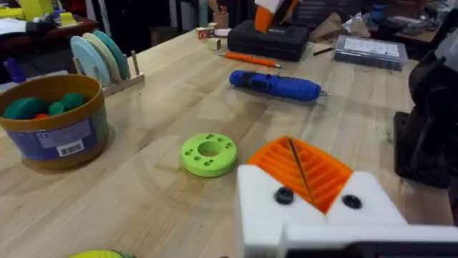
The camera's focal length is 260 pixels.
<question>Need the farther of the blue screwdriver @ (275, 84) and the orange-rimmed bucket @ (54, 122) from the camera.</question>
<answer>The blue screwdriver.</answer>
